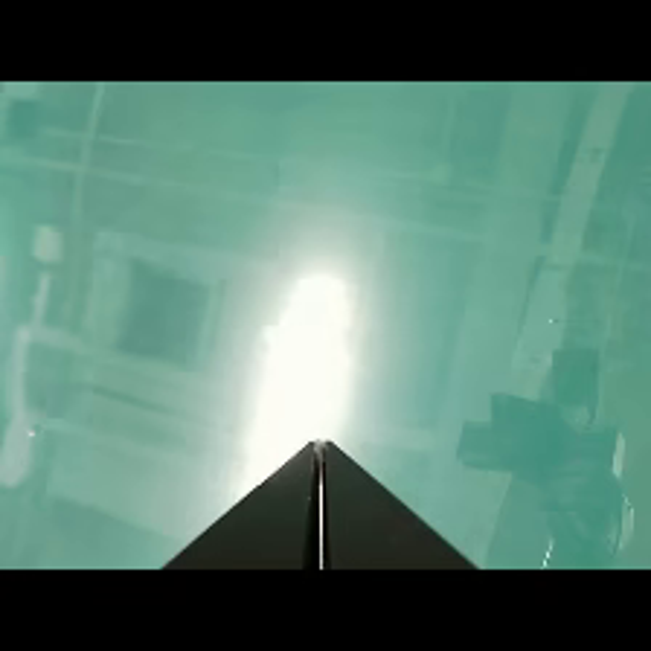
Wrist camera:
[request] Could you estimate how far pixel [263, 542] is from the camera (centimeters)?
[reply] The camera is 11.3 cm from pixel [263, 542].
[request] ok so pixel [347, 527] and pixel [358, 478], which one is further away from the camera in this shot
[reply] Pixel [358, 478], it's more distant.
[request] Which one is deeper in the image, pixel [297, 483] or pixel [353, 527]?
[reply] Pixel [297, 483] is the more distant one.
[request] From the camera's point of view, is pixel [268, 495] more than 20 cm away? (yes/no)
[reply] No
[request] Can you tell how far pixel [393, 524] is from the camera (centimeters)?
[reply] I'd say 11.9 cm.
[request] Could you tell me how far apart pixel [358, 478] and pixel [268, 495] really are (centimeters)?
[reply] Best guess: 2.1 cm.
